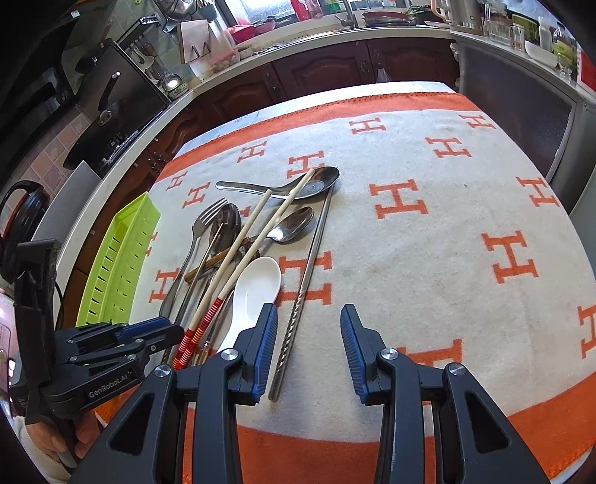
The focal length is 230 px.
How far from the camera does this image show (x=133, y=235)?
0.257 meters

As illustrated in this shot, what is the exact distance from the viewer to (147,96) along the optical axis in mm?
579

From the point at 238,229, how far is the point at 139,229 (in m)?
0.194

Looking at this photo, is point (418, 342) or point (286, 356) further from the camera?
point (286, 356)

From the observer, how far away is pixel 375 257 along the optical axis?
169mm

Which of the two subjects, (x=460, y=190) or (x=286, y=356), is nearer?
(x=286, y=356)

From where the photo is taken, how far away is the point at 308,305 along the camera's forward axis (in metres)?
0.165

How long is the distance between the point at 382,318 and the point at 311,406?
0.249ft

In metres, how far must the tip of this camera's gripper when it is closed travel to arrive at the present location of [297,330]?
0.034

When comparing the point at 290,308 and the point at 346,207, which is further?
the point at 346,207

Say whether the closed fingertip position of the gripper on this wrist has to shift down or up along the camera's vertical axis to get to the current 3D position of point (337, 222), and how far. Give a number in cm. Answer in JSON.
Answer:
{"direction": "up", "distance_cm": 6.6}

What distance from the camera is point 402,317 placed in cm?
13.9

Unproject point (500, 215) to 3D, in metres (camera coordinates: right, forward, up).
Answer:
(0.171, 0.147, 0.036)

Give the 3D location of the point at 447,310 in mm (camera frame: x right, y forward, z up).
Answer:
(94, 130, -37)

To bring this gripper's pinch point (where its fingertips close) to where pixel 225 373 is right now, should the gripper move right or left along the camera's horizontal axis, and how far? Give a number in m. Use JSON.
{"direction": "left", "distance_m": 0.030}

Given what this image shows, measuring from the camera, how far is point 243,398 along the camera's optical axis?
66 mm

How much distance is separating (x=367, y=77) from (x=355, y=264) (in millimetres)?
874

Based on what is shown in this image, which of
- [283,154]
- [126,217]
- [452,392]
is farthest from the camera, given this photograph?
[126,217]

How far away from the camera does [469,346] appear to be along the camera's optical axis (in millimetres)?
113

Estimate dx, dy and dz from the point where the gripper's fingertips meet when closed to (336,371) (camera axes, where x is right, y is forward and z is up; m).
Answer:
(0.017, 0.005, -0.039)

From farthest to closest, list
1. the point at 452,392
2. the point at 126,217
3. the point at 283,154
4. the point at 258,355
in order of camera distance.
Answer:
the point at 126,217, the point at 283,154, the point at 258,355, the point at 452,392

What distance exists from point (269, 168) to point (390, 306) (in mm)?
224

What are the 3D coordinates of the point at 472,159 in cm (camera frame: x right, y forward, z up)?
(18.2, 18.8, 10.7)

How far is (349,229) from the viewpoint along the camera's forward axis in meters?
0.189

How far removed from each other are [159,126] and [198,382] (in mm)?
789

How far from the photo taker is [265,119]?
39.2 centimetres

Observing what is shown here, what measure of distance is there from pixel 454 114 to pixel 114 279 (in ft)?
1.720
